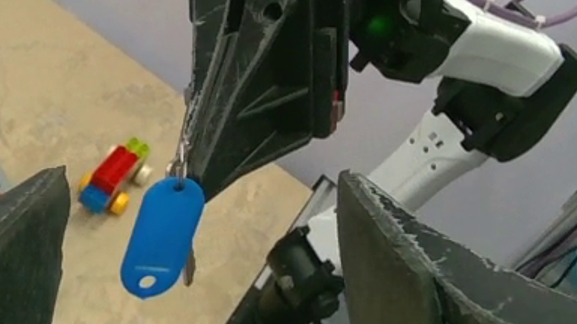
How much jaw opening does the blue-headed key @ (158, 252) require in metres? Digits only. 0.021
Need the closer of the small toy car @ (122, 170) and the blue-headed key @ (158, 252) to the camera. blue-headed key
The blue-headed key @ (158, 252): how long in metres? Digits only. 0.043
